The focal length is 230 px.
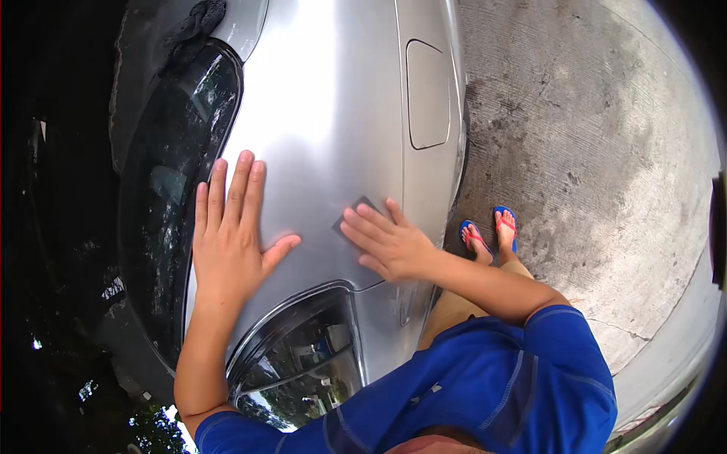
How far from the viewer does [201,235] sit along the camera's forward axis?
0.731ft

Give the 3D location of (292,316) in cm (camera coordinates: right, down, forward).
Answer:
(-13.4, 14.6, 36.4)

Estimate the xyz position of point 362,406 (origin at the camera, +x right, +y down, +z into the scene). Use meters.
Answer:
(-0.011, 0.211, 0.222)

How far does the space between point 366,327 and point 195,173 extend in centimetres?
46.5

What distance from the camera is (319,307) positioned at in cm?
40.8

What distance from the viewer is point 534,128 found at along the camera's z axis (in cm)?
79.4

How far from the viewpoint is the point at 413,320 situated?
846mm

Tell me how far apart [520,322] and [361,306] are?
1.020ft

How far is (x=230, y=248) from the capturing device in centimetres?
23.3

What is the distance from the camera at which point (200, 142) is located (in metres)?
0.23

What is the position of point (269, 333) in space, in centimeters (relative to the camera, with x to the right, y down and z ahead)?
(-17.6, 17.4, 34.5)

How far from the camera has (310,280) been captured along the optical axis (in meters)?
0.36

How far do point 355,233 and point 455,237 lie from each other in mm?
1072

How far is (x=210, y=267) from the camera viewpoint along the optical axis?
219 millimetres

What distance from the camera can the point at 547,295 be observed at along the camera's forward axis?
28.1cm
